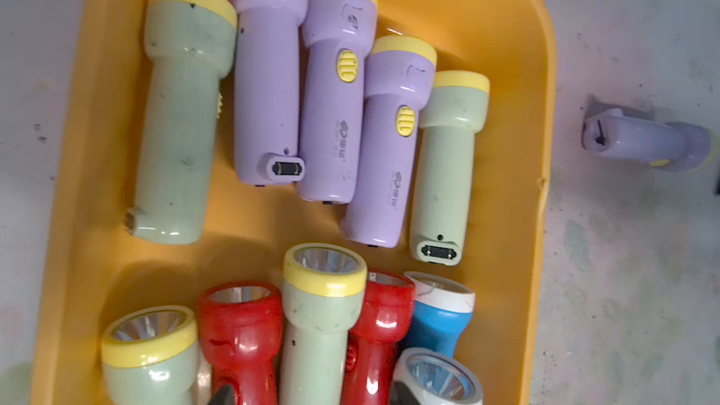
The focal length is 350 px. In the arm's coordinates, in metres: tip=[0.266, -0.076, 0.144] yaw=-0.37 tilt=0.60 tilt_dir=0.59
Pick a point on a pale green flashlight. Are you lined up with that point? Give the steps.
Pale green flashlight: pixel (317, 343)
Going straight down, the gripper lands at: (247, 298)
Gap right in the image ≈ 0.036 m
Gap up in the image ≈ -0.025 m
Image right, in the arm's axes = (cos(yaw), sin(yaw)) = (cos(-0.37), sin(-0.37)) = (0.932, -0.362)
Image up, in the arm's axes = (-sin(yaw), cos(yaw)) = (0.362, 0.932)
Move = gap right × image right + gap up × image up = 0.036 × (0.932, -0.362) + (-0.025) × (0.362, 0.932) = (0.025, -0.036) m
Target = tip + move = (0.266, -0.076) + (0.025, -0.036) = (0.291, -0.112) m
Distance to move = √(0.025² + (-0.036)²) = 0.044 m
Lined up (within 0.02 m)? 0.044 ≥ 0.02, so no
